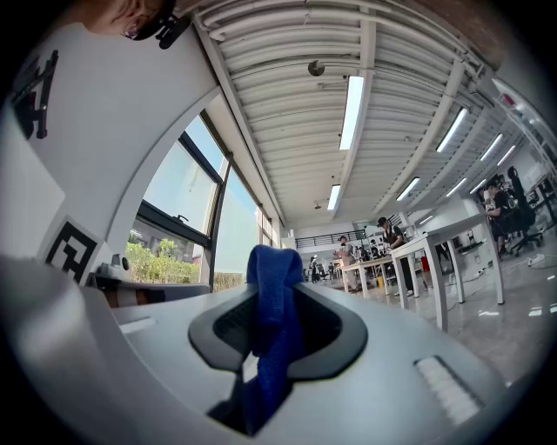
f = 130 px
Camera-to-surface at x=267, y=147 range?

Approximately 2.25 metres.

What's the front-to-back distance from the surface at x=224, y=189 to the surface at x=369, y=286, relative to the camera?

Approximately 1.79 metres.

Estimate the camera's range to the surface at x=211, y=124.

Approximately 1.51 metres.

Are the camera and the surface at x=359, y=176 more than 7 metres apart? (Y/N)

N.

Seen from the camera, which is farther off, the surface at x=326, y=200 or the surface at x=364, y=161?

The surface at x=326, y=200.

Measure how far the surface at x=359, y=176 and the surface at x=326, y=200 are from each other.

Approximately 1.26 metres.

